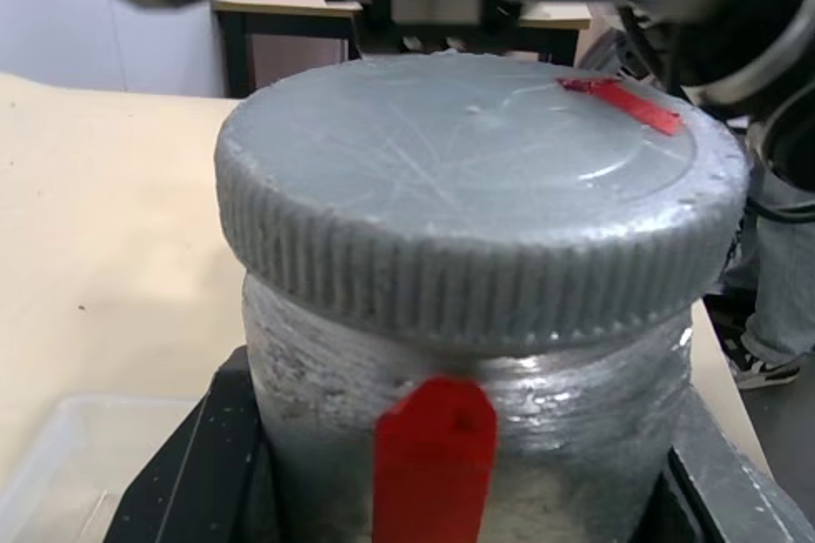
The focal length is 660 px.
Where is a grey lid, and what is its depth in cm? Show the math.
Location: (447, 199)
Edges: (217, 154), (727, 247)
Size in the image = √((727 − 217)² + (247 − 154)²) = 518 px
Physical size ≈ 4.7 cm
Depth = focal length × physical size / size in the image = 660 × 4.7 / 518 = 6.0 cm
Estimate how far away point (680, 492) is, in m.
0.064
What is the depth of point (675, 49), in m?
0.264
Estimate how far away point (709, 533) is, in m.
0.059
